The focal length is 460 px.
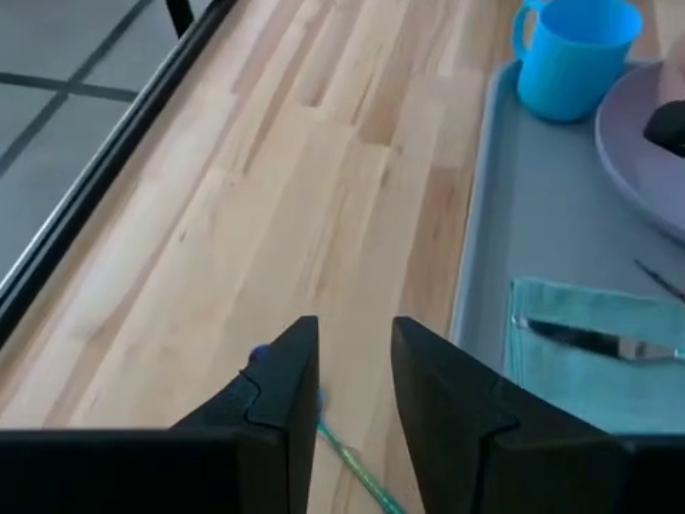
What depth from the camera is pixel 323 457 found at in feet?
1.048

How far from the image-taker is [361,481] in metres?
0.310

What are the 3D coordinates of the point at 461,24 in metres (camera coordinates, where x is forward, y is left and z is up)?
(0.593, -0.150, 0.294)

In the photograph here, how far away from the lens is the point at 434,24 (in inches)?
23.49

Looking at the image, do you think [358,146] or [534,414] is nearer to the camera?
[534,414]

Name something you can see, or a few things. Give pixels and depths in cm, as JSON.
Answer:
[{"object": "blue cup", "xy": [577, 53], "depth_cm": 40.9}]

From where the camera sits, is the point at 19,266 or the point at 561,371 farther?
the point at 19,266

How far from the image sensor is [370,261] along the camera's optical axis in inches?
15.98

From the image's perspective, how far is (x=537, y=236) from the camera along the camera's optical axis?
1.337 feet

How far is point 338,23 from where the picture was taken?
612mm

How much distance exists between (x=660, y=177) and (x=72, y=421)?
54.2 cm

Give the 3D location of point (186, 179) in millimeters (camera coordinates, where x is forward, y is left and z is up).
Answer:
(472, 163, 81)

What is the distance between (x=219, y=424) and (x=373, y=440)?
0.289 metres

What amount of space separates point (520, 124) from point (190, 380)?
39.9cm

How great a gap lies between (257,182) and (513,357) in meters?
0.285

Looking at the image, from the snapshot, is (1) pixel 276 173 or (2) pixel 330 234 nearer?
(2) pixel 330 234

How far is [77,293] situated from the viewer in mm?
402

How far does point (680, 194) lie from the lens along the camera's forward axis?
42.1 centimetres
